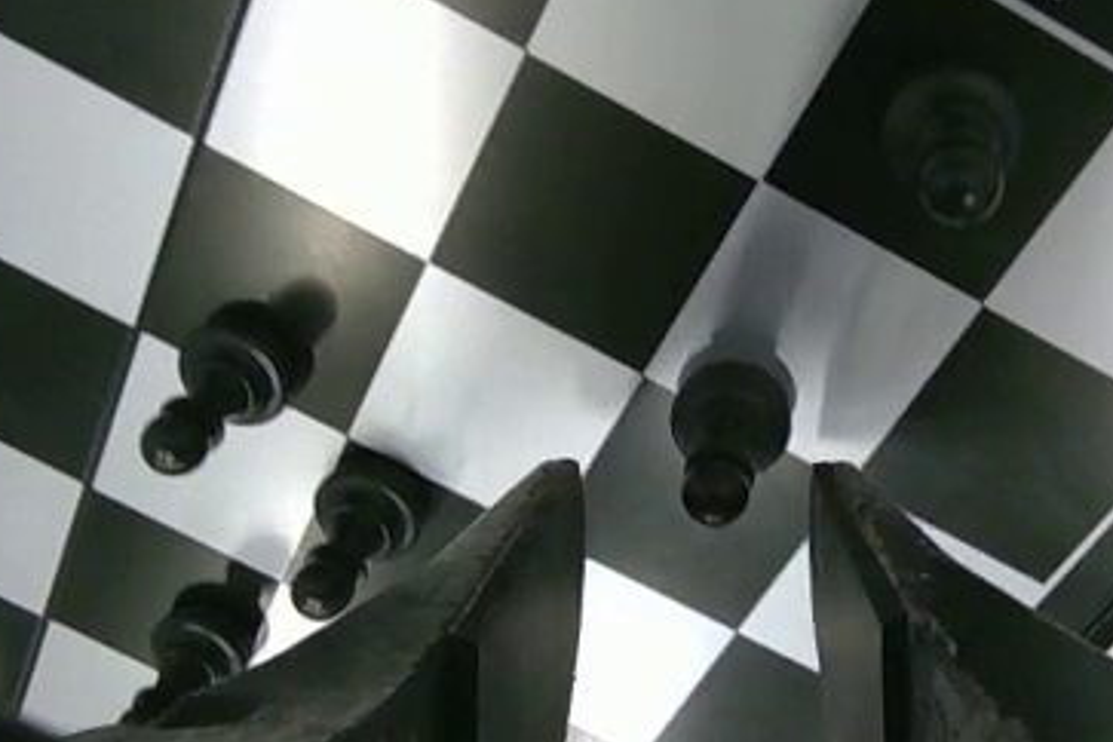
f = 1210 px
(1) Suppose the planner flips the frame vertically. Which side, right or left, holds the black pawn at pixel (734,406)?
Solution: Right
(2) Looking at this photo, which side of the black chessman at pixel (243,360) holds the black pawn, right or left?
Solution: Right
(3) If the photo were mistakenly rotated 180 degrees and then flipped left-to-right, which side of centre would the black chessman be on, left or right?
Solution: Left
